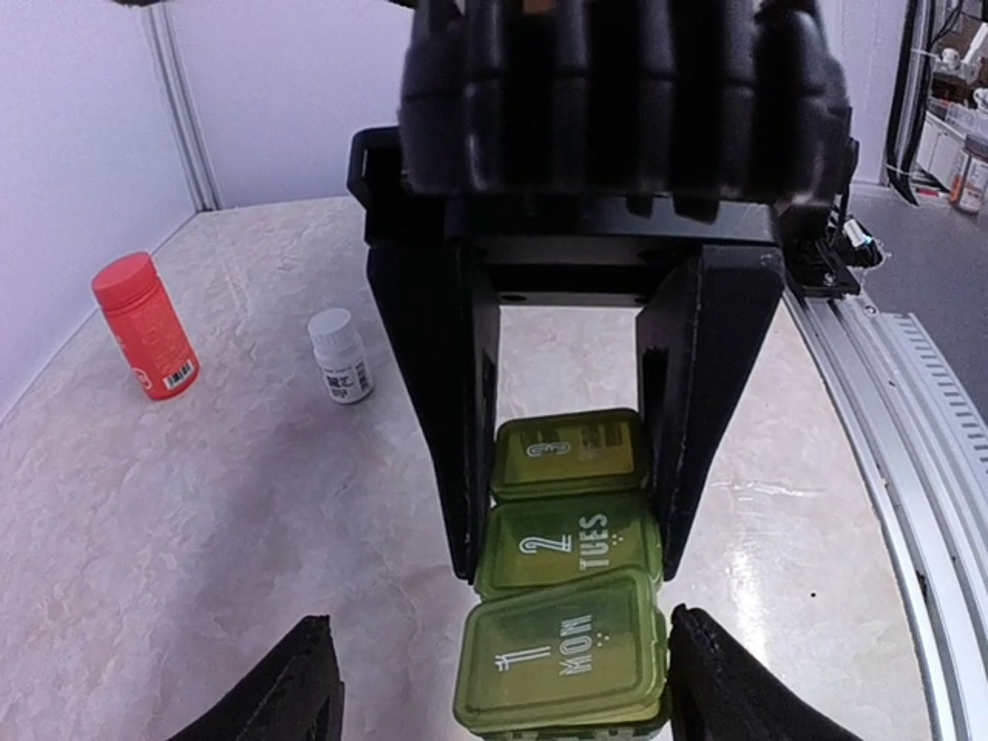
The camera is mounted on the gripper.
If I add a logo on one half, which half makes it overlap the small white bottle seen at (337, 346), right or left? left
If the hand sits mid-frame, which side of it, left or right, has less room to spare because of the red bottle seen at (128, 289)? left
Were the red bottle seen at (128, 289) exchanged with an item placed at the very middle of the picture, in which direction, left or right, would the item be carried? left
Turning the photo upside down by spinning it 180 degrees, on which side would the small white bottle seen at (337, 346) appear, left or right? right
